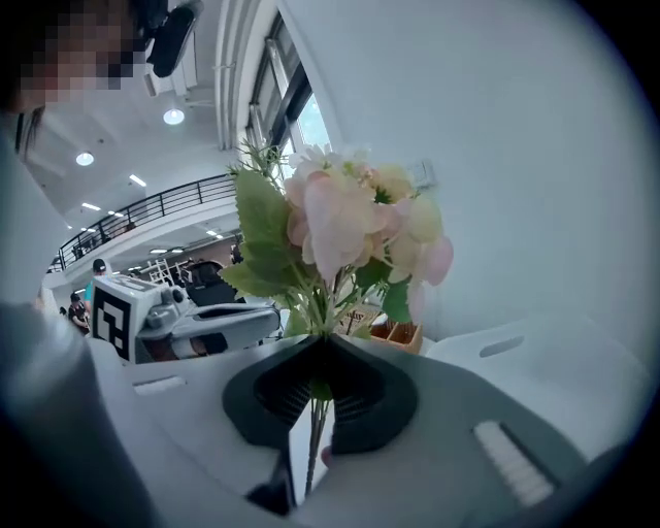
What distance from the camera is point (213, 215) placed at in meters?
4.229

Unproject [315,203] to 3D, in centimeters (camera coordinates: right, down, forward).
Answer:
(-0.7, -3.2, 8.5)

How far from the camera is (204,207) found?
4.000 meters

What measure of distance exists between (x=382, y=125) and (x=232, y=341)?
2.373ft

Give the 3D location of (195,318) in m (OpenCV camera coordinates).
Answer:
(-0.140, 0.061, 0.130)

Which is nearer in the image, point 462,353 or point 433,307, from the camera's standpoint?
point 462,353

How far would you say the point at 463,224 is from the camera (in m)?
0.367

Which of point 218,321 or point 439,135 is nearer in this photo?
point 218,321

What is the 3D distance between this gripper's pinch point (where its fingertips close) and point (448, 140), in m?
0.563

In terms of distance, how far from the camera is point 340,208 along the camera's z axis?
0.086m

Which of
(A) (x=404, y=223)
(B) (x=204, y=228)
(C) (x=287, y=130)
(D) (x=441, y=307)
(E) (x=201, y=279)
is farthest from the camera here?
(B) (x=204, y=228)

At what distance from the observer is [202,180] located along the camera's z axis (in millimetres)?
3813

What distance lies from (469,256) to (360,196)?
49.8 cm

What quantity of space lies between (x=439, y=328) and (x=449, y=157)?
1.996 feet

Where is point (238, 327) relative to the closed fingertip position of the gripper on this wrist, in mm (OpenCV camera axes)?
(-75, 9, 20)

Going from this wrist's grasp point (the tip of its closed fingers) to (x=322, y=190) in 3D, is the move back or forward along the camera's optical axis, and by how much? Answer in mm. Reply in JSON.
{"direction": "back", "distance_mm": 22}

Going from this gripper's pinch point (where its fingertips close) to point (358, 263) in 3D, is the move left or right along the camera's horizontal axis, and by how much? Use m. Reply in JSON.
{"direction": "right", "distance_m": 0.027}

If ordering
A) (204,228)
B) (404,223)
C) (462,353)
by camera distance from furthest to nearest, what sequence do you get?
1. (204,228)
2. (462,353)
3. (404,223)

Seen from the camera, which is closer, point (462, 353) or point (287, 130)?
point (462, 353)

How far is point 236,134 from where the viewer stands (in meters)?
3.347

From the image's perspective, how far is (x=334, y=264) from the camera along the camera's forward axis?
91 mm

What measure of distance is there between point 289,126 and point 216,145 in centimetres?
448.1

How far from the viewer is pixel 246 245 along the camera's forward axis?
9.7 centimetres

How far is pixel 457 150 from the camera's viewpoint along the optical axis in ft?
0.992

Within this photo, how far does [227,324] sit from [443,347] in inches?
21.06

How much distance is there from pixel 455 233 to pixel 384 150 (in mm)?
388

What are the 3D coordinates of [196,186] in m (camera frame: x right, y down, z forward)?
(-4.109, -2.334, 3.747)
